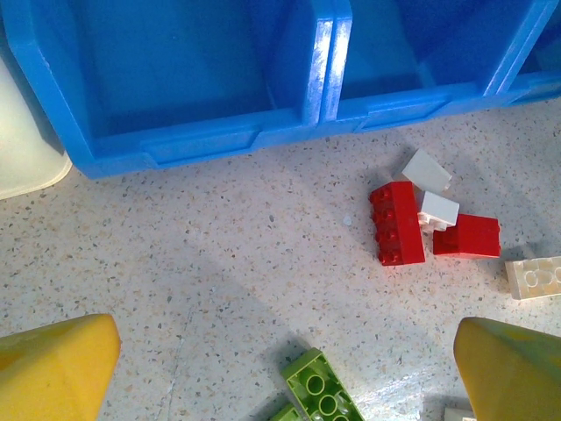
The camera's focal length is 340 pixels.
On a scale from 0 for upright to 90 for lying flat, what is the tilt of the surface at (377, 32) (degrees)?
~89 degrees
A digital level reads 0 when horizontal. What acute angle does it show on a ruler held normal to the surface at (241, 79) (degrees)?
~88 degrees
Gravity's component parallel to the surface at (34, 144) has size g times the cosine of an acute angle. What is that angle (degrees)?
~2 degrees
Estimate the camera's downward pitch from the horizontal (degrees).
~73 degrees
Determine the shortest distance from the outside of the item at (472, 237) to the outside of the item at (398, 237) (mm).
~30 mm
